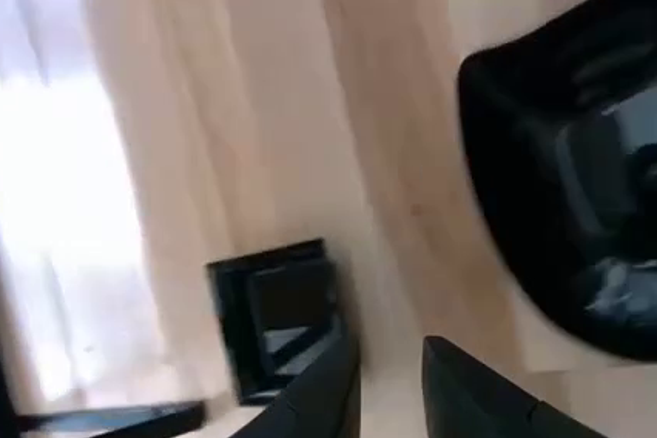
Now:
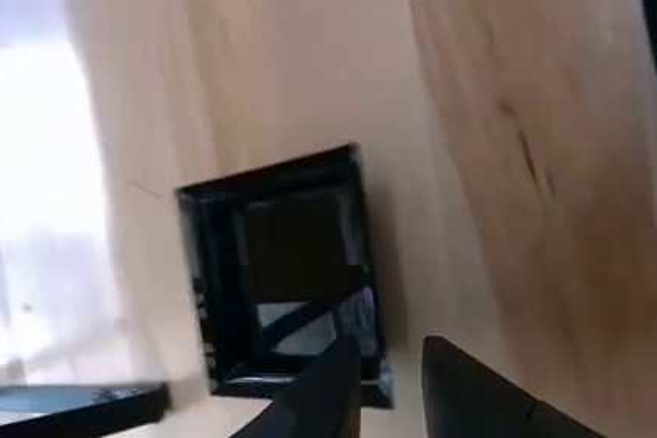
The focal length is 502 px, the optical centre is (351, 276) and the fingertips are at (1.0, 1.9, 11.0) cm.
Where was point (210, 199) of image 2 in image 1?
[229, 269]
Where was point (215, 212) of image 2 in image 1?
[234, 277]
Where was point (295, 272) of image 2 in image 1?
[293, 313]
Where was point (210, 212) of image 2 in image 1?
[231, 277]
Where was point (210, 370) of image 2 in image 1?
[236, 389]
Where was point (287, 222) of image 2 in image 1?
[283, 288]
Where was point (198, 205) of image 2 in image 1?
[220, 273]
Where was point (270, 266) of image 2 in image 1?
[274, 310]
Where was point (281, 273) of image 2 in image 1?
[282, 315]
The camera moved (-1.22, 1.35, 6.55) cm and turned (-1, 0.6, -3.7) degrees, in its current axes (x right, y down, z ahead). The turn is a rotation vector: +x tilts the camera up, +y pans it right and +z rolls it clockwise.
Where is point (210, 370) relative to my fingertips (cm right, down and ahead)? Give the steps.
Match in image 1: (236, 389)
Lens distortion: small
With the camera's turn undone = (236, 389) rotated by (1, -0.6, 3.7) degrees = (224, 372)
Parallax in x = 224 - 210 = 14 px
Pixels from centre = 224 - 351 = -127 px
Depth = (focal length * move right - pixels from centre * move ahead) / parallax = (502 * (-1.22) - (-127) * 6.55) / 14 = (-612.44 - (-831.85)) / 14 = 219.41 / 14 = 15.7 cm
Right of the camera = (x - centre x) * depth / focal length = (210 - 351) * 15.7 / 502 = -4.4 cm
Down from the camera = (y - centre y) * depth / focal length = (370 - 276) * 15.7 / 502 = 2.9 cm
From the fingertips = (right, down, depth) - fingertips = (-4.4, 2.9, 15.7) - (1.0, 1.9, 11.0) = (-5.4, 1.0, 4.7) cm
Would the fingertips close on that exact spot? no
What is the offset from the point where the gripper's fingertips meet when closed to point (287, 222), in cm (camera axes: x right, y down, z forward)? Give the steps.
Match in image 1: (283, 288)
Lens distortion: small
With the camera's turn undone = (283, 288) rotated by (1, -0.6, 3.7) degrees = (277, 275)
Parallax in y = 275 - 222 = 53 px
Pixels from centre = 275 - 276 = -1 px
Depth = (focal length * move down - pixels from centre * move ahead) / parallax = (502 * 1.35 - (-1) * 6.55) / 53 = (677.7 - (-6.55)) / 53 = 684.25 / 53 = 12.9 cm
Right of the camera = (x - centre x) * depth / focal length = (287 - 351) * 12.9 / 502 = -1.6 cm
Down from the camera = (y - centre y) * depth / focal length = (222 - 276) * 12.9 / 502 = -1.4 cm
From the fingertips = (right, down, depth) - fingertips = (-1.6, -1.4, 12.9) - (1.0, 1.9, 11.0) = (-2.6, -3.3, 1.9) cm
Would the fingertips close on that exact spot? no
